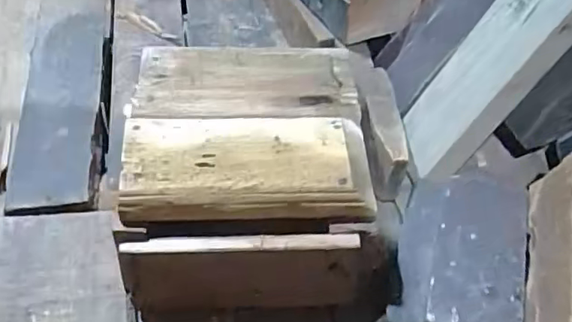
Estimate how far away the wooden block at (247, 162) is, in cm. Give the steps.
Edges: (121, 172), (368, 169)
Actual span ≈ 22.2 cm
Span in pixels = √((368 - 121)² + (172 - 169)²) = 247 px
Focal length ≈ 560 px
Depth = focal length × actual span / span in pixels = 560 × 22.2 / 247 = 50.3 cm
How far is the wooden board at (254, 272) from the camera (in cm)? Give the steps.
Edges: (123, 275), (359, 269)
Actual span ≈ 21.2 cm
Span in pixels = √((359 - 123)² + (275 - 269)²) = 236 px
Depth = focal length × actual span / span in pixels = 560 × 21.2 / 236 = 50.3 cm
